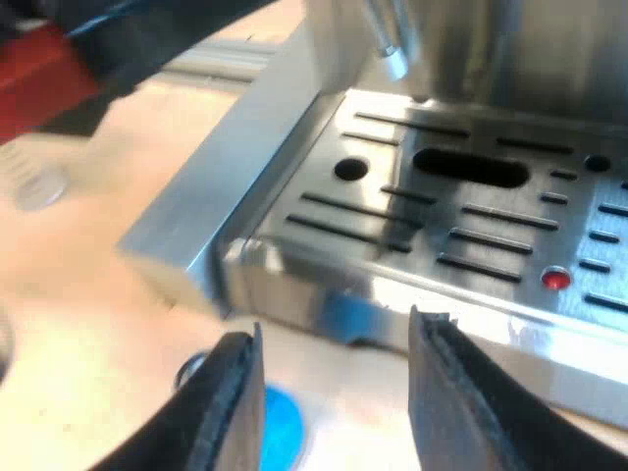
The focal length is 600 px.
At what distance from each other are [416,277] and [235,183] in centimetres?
12.5

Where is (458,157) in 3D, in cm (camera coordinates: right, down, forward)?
(6.8, -4.4, 30.0)

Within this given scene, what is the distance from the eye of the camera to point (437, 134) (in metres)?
0.310

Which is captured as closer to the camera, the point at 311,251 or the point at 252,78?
the point at 311,251

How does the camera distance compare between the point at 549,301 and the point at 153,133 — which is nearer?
the point at 549,301

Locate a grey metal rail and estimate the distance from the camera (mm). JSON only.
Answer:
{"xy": [226, 196], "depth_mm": 327}

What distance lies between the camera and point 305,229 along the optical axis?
11.46 inches

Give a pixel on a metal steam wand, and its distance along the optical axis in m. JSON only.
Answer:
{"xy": [388, 49], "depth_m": 0.302}

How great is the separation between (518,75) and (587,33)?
3.7cm

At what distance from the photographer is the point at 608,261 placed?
244 millimetres

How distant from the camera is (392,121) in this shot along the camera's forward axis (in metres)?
0.327

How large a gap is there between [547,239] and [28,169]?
0.355 m

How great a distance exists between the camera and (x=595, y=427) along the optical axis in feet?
0.841

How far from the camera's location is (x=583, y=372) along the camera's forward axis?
0.227m

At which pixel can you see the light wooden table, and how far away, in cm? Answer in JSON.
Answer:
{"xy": [78, 285], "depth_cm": 38.1}

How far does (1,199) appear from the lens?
455 millimetres

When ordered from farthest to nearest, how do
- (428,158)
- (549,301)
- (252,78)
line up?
(252,78), (428,158), (549,301)

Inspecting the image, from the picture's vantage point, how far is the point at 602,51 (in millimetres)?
261

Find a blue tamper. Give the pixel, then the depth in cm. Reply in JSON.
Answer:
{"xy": [280, 437], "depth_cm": 27.1}

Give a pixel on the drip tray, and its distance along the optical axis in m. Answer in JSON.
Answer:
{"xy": [412, 226], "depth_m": 0.278}

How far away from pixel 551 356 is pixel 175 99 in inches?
14.46

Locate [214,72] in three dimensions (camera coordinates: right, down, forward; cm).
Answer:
(-8.6, -13.8, 47.7)
